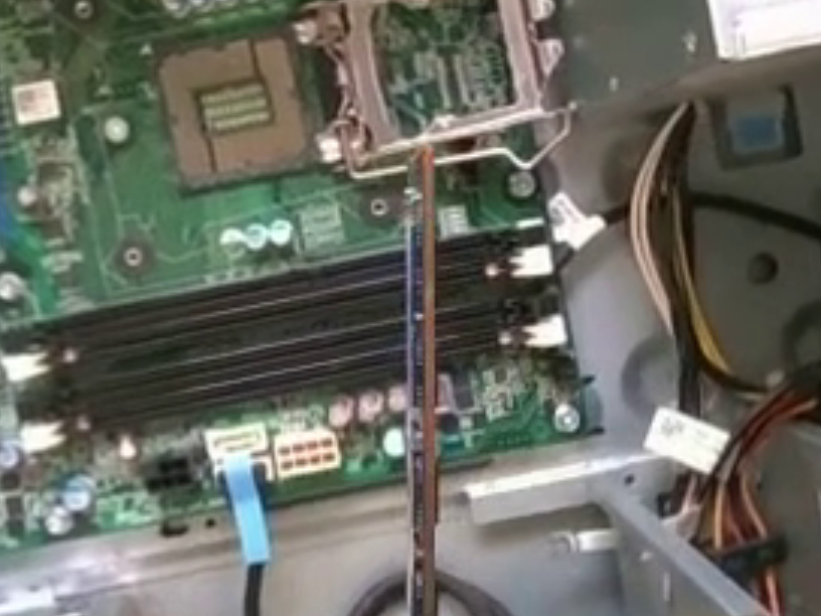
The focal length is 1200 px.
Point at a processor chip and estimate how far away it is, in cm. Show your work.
Pixel: (233, 107)
Edge pixels: (221, 47), (249, 177)
Size in the image = sqrt((249 - 221)^2 + (177 - 47)^2) = 133 px
True size ≈ 3.9 cm
Distance from the camera = focal length * true size / size in the image = 1200 * 3.9 / 133 = 35.2 cm
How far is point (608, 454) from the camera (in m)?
0.372
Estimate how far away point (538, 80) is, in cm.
33.3
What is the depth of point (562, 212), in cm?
36.6
